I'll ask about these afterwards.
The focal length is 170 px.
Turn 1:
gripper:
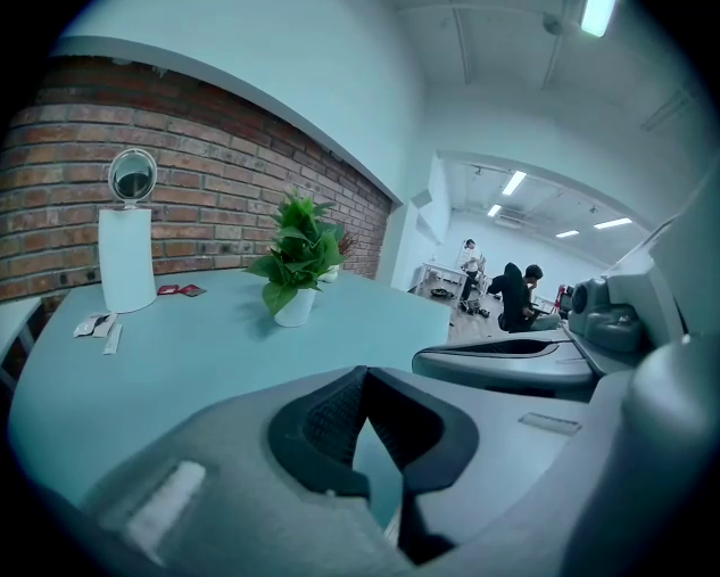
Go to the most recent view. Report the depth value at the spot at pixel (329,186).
About 911 millimetres.
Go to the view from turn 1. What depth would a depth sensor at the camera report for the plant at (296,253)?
About 289 millimetres.
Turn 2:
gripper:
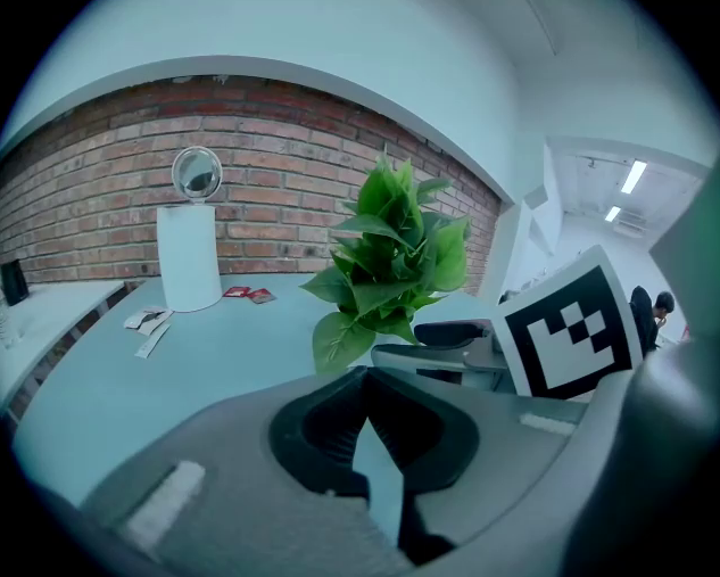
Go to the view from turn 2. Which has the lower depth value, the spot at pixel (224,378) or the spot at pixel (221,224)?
The spot at pixel (224,378).
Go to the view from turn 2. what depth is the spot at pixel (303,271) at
About 621 millimetres.
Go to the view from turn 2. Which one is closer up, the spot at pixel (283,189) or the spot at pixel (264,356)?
The spot at pixel (264,356).
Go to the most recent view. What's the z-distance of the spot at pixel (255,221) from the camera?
About 484 millimetres.
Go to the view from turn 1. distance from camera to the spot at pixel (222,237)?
About 540 millimetres.
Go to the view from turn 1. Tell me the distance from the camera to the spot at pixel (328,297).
About 556 millimetres.
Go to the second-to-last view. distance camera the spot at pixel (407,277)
About 3095 millimetres.
